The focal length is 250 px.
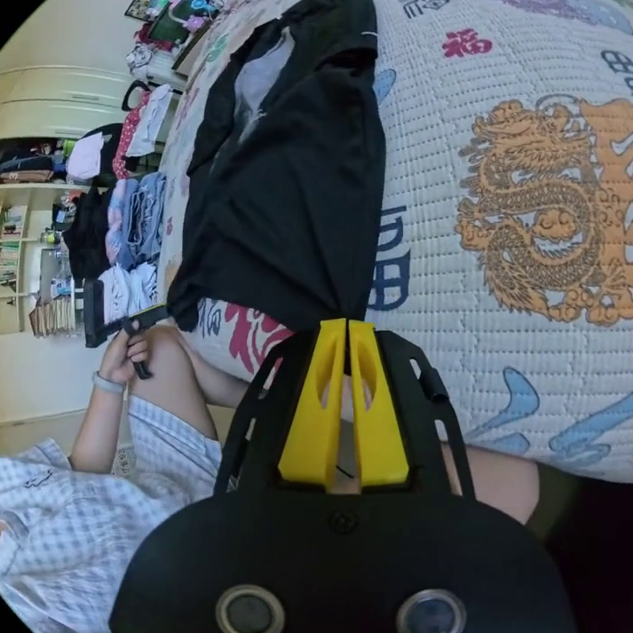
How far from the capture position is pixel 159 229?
1.968 feet

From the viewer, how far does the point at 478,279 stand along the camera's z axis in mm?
127

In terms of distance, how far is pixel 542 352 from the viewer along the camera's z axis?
10.1cm

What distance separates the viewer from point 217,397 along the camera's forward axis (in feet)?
1.658

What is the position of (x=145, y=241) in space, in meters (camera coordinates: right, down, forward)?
(-0.462, -0.203, 0.573)

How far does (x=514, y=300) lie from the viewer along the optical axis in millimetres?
113

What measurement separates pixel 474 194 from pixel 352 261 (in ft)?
0.315

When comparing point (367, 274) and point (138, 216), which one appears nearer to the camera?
point (367, 274)

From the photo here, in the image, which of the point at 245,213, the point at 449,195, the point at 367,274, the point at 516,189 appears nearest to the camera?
the point at 516,189

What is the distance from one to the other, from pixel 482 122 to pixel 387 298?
0.471ft

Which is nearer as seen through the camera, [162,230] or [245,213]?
[245,213]

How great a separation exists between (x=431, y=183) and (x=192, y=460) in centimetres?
49.7

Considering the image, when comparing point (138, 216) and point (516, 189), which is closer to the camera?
point (516, 189)

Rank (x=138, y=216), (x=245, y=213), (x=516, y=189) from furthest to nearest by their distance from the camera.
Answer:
(x=138, y=216)
(x=245, y=213)
(x=516, y=189)

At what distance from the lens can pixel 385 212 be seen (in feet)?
0.555

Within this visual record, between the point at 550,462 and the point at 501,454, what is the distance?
0.038m

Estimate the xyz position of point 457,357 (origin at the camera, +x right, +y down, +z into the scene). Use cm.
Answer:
(8.7, 2.5, 13.7)

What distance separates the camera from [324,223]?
19.2cm

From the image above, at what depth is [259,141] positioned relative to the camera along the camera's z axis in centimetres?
23.2

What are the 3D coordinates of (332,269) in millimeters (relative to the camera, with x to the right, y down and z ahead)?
(12, -36, 187)

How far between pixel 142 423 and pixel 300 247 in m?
0.434

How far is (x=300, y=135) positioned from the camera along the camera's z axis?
20.8 cm

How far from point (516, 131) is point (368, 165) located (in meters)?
0.109
